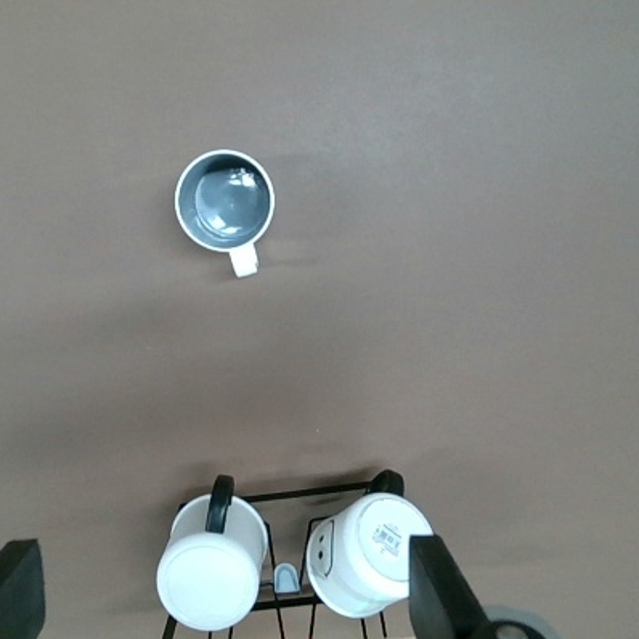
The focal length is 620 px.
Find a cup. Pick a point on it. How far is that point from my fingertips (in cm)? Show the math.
Where the fingertips would meet: pixel (226, 548), depth ≈ 16.4 cm
Cup: pixel (207, 575), depth ≈ 50.6 cm
Ahead = object depth - fingertip depth = 50.6 - 16.4 = 34.2 cm
Right of the fingertips ≈ -3.8 cm
Down from the fingertips ≈ 14.8 cm
Total distance = sqrt(ahead^2 + right^2 + down^2) = sqrt(34.2^2 + (-3.8)^2 + 14.8^2) = 37.5 cm
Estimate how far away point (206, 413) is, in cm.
65.2
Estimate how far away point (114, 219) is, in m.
0.614
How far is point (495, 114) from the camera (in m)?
0.584
